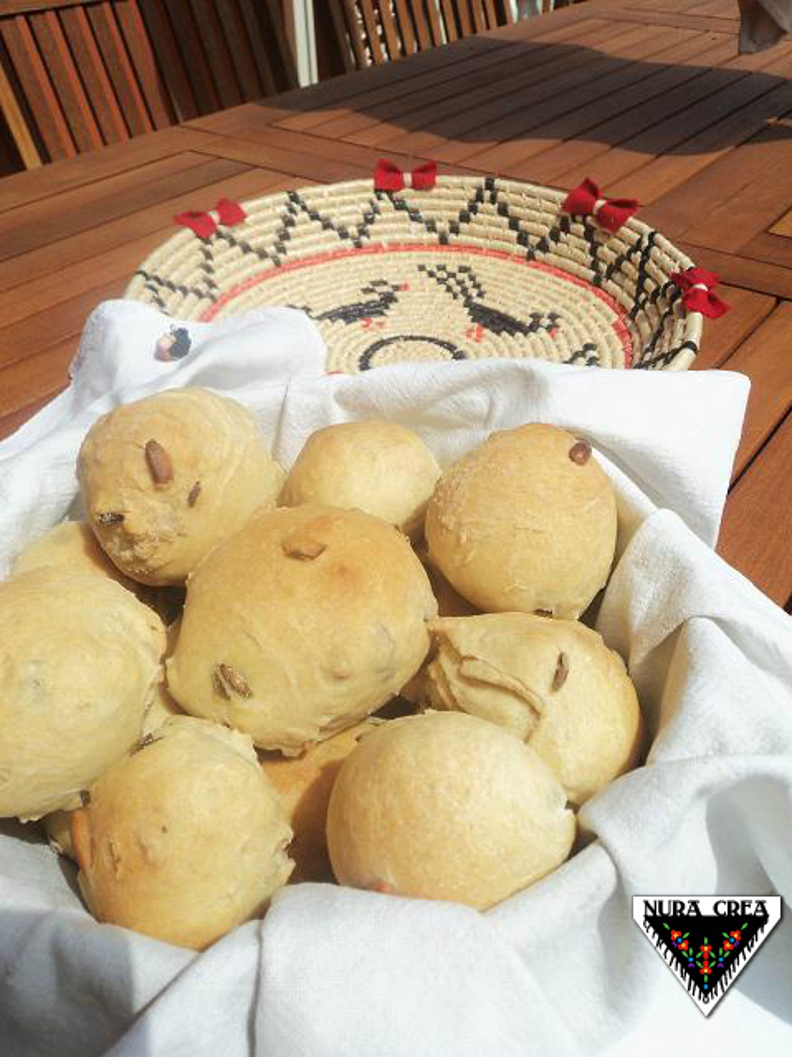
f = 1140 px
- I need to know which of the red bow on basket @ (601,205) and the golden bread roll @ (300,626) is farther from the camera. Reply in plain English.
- Of the red bow on basket @ (601,205) and the golden bread roll @ (300,626), the more distant from the viewpoint is the red bow on basket.
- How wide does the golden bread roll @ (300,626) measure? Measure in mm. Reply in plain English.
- From the image, the width of the golden bread roll @ (300,626) is estimated at 71 mm.
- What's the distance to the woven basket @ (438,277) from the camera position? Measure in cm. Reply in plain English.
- The distance between the lens and the woven basket @ (438,277) is 63.8 cm.
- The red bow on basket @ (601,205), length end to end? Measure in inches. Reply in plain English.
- The overall length of the red bow on basket @ (601,205) works out to 1.4 in.
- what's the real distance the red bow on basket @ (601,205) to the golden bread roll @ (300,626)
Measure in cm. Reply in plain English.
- The straight-line distance between the red bow on basket @ (601,205) and the golden bread roll @ (300,626) is 35.2 cm.
